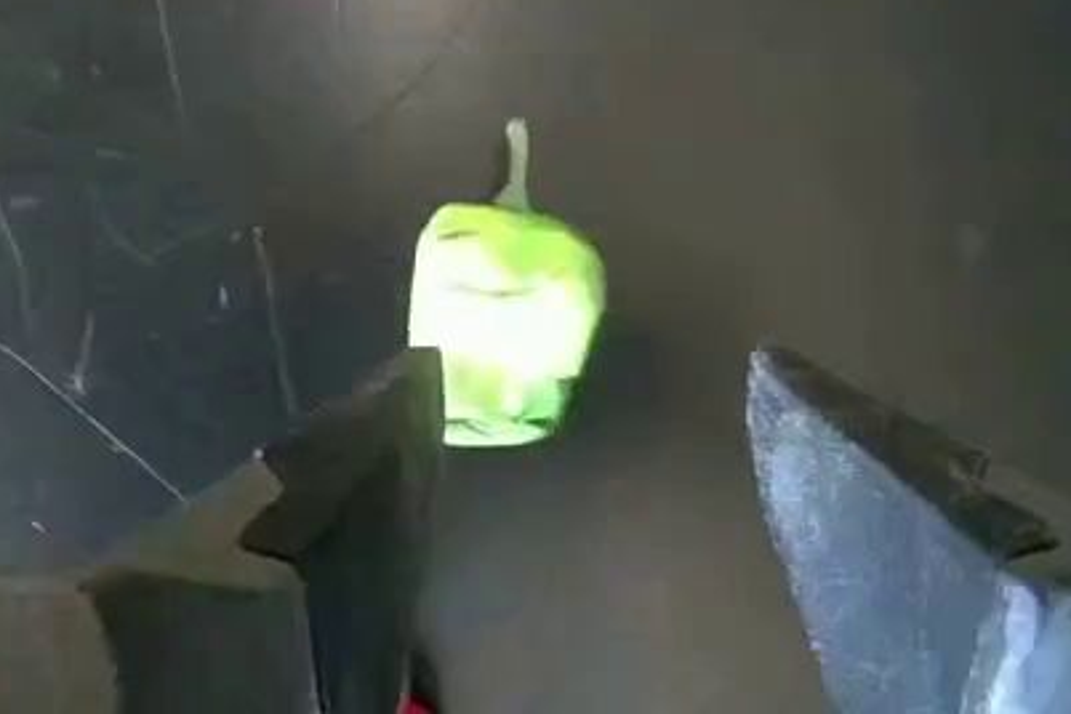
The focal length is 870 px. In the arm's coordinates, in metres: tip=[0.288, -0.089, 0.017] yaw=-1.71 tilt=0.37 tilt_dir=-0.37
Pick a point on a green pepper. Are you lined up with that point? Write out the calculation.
Green pepper: at (507, 315)
Going straight down, the gripper lands at: (581, 369)
Error right in the image: about -0.012 m
Error up in the image: about 0.009 m
Image right, in the arm's axes = (cos(yaw), sin(yaw)) = (cos(-1.71), sin(-1.71)) = (-0.139, -0.990)
Image up, in the arm's axes = (-sin(yaw), cos(yaw)) = (0.990, -0.139)
Move = error right * image right + error up * image up = -0.012 * (-0.139, -0.990) + 0.009 * (0.990, -0.139) = (0.011, 0.011) m
Target = tip + move = (0.288, -0.089) + (0.011, 0.011) = (0.299, -0.078) m
Distance to move = sqrt(0.011^2 + 0.011^2) = 0.016 m
Lined up (within 0.02 m)? 0.016 < 0.02, so yes
